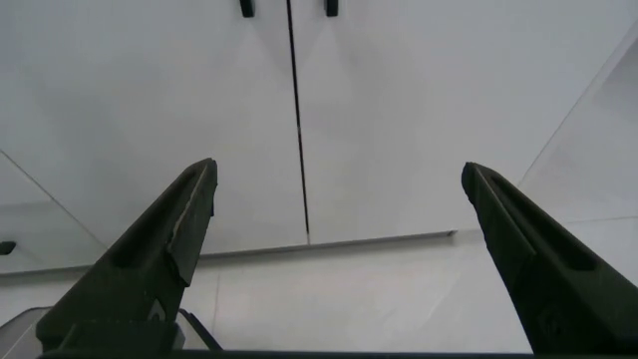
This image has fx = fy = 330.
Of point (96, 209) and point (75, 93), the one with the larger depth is point (96, 209).
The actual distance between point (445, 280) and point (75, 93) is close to 686 mm.
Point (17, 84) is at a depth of 354 mm.
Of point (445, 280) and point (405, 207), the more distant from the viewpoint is point (445, 280).
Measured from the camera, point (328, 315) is 640 mm away.
